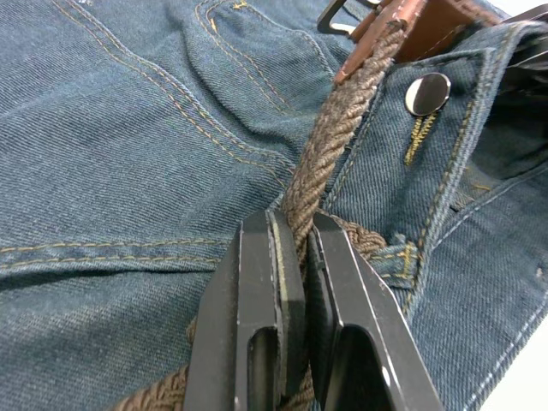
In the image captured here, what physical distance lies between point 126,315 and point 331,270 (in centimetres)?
5.9

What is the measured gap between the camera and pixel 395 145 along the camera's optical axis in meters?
0.110

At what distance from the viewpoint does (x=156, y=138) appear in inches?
5.25

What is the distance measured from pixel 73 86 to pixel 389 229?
0.137 meters

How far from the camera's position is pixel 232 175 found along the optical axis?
0.129m

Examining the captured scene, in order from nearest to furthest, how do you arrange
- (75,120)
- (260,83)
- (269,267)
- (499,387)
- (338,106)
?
(269,267)
(338,106)
(499,387)
(75,120)
(260,83)

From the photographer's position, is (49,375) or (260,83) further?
(260,83)

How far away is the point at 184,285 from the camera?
10.0 centimetres

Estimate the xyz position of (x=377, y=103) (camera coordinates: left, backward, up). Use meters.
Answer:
(-0.039, -0.123, 0.037)

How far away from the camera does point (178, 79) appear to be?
156 millimetres

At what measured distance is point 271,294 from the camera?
0.061 meters

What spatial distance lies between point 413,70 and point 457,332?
0.297 ft

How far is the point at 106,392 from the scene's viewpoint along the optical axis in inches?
3.27

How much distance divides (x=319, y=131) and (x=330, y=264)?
3.9cm

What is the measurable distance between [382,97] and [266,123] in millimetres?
49

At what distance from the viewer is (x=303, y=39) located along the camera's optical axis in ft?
0.586

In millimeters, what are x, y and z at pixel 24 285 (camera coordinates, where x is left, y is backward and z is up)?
(68, -93, -22)

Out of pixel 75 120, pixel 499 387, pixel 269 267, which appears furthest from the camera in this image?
pixel 75 120

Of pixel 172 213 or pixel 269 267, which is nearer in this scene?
pixel 269 267

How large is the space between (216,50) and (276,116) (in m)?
0.052

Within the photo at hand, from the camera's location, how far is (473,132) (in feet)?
0.305

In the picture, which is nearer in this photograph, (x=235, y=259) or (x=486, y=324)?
(x=235, y=259)

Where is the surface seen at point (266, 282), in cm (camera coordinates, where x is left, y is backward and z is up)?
(0.1, -6.3, -1.5)
